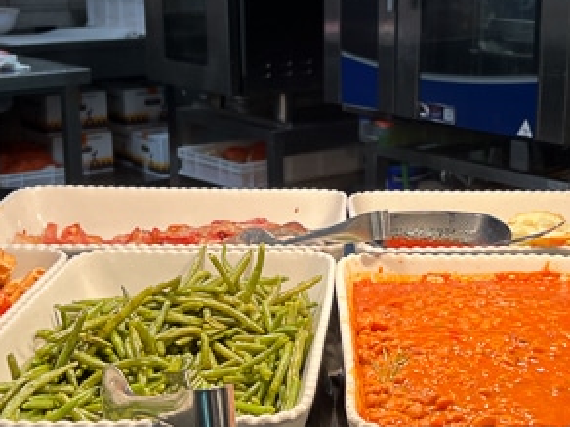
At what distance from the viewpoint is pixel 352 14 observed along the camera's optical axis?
3954 mm

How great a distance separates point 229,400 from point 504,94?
8.76 feet

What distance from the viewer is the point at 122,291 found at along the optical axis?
154cm

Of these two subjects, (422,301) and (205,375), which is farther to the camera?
(422,301)

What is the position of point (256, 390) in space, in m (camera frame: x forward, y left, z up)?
(1.16, 0.03, -0.20)

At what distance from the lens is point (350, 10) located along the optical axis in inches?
156

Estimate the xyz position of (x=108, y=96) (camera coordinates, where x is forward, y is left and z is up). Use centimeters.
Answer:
(626, 108, 72)

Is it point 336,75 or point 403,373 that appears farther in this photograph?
point 336,75

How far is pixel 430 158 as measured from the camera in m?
3.88

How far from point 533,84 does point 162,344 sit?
2.36m

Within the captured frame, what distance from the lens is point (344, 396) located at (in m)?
1.18

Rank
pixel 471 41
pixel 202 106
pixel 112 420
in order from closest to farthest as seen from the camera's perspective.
pixel 112 420 < pixel 471 41 < pixel 202 106

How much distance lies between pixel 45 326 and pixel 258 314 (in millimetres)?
291

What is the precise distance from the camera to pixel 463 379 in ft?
3.82

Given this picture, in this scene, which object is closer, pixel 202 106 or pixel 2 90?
pixel 2 90

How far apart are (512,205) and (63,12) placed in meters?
5.37

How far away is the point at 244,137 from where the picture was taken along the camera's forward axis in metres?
4.71

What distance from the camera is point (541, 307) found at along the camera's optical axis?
1.40 meters

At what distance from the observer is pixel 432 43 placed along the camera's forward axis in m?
3.68

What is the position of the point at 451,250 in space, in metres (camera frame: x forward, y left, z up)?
(1.60, -0.27, -0.06)

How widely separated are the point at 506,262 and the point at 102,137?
4922 millimetres

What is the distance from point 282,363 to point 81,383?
0.78 feet

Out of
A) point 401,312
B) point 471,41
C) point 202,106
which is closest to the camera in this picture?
point 401,312
